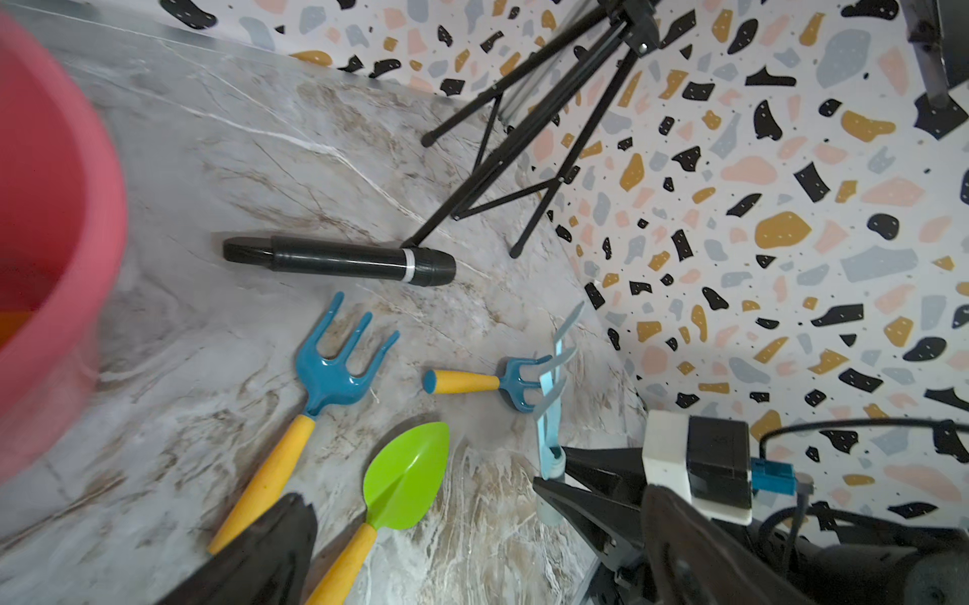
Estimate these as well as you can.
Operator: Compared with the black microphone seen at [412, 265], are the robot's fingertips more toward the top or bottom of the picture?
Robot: bottom
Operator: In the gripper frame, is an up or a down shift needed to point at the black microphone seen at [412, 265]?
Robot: down
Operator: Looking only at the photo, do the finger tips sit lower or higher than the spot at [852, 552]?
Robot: higher
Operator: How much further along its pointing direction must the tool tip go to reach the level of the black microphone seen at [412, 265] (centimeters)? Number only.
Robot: 30.6
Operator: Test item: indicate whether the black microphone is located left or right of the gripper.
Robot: left
